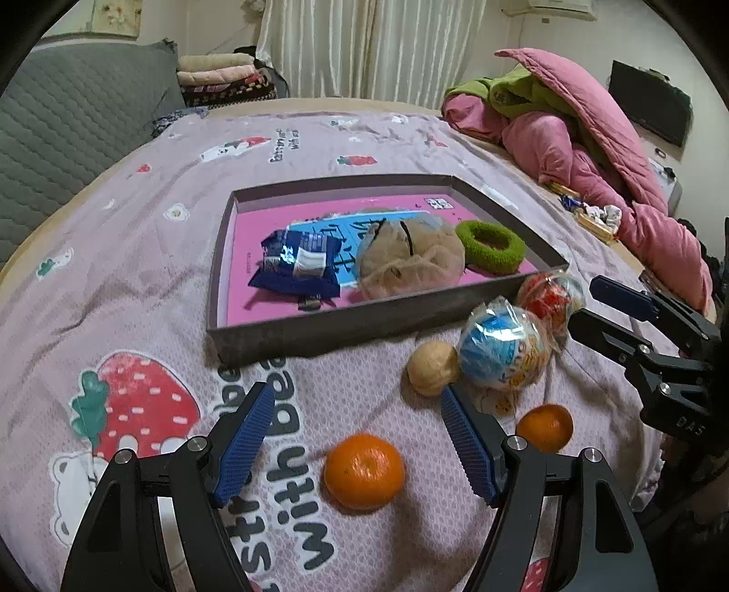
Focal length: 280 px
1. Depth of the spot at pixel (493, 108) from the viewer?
723 millimeters
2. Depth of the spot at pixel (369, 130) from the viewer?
607 millimeters
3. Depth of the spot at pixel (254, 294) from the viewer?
202 millimeters
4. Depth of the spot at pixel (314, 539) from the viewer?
100 millimeters
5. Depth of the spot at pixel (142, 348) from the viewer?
155 millimeters
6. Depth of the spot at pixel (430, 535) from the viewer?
106 millimeters
